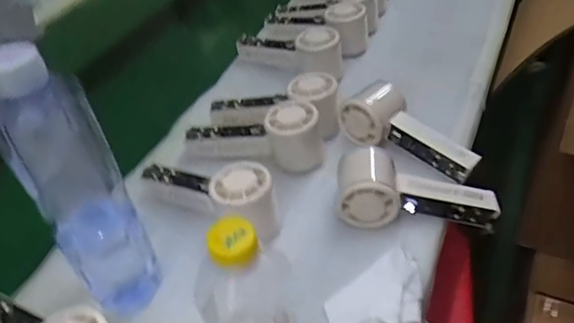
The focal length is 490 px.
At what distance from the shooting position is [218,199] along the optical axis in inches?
17.18

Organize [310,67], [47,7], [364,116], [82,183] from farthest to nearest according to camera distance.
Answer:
[47,7], [310,67], [364,116], [82,183]

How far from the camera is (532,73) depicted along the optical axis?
673 mm

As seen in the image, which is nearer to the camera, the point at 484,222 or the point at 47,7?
the point at 484,222

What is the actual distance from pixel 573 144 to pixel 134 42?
145.4 centimetres

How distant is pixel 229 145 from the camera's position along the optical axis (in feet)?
1.76

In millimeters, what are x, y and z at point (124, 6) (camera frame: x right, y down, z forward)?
(-511, -487, 1538)

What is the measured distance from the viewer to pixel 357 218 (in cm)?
45.8

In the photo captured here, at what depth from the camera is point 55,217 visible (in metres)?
0.39

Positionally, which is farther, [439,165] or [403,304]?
[439,165]

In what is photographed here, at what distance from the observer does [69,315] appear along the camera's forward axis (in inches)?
13.99

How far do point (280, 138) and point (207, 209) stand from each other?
0.352 feet

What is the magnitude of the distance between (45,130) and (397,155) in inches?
13.66

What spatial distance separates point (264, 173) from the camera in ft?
1.47

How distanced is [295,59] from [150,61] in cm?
131.7

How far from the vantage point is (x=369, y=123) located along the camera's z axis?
52.6 centimetres

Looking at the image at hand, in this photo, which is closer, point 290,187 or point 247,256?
point 247,256

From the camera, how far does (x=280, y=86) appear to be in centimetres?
69.1

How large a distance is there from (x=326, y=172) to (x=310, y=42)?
0.629 feet

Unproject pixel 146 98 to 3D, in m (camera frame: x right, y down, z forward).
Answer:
(-0.547, -0.245, 1.914)

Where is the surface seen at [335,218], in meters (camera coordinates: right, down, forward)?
(0.047, 0.055, 0.473)

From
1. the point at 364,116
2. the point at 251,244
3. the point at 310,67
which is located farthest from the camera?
the point at 310,67

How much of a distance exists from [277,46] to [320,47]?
71mm
